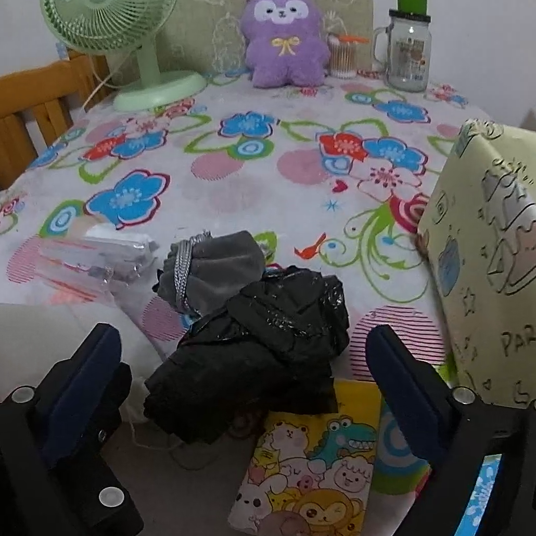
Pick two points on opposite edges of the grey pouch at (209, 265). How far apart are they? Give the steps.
True span ≈ 6.1 cm
Opposite edges: (162, 298), (252, 236)
Apparent span = √((252 − 162)² + (298 − 236)²) = 109 px
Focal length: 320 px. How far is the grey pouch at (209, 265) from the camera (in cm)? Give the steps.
Depth = focal length × true span / apparent span = 320 × 6.1 / 109 = 17.9 cm
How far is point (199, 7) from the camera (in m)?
0.505
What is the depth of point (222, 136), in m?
0.362
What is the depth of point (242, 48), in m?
0.563
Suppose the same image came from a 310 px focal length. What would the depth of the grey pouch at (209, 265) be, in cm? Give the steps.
Depth = focal length × true span / apparent span = 310 × 6.1 / 109 = 17.3 cm
